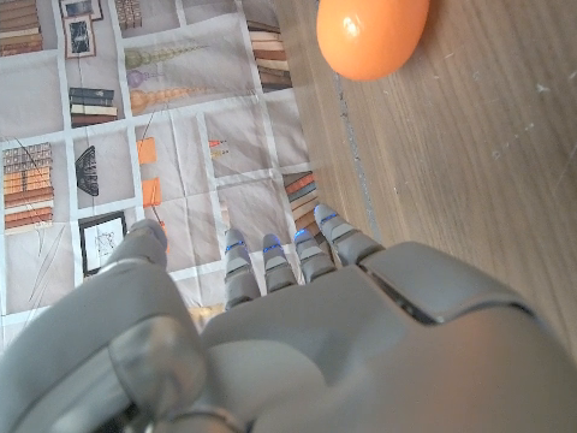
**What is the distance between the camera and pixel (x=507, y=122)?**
6.2 inches.

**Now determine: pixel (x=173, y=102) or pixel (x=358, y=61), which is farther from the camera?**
Pixel (x=173, y=102).

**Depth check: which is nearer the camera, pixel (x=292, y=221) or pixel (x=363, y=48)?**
Pixel (x=363, y=48).

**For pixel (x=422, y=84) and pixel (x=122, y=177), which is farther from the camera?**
Pixel (x=122, y=177).

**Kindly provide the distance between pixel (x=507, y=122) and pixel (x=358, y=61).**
3.8 inches.

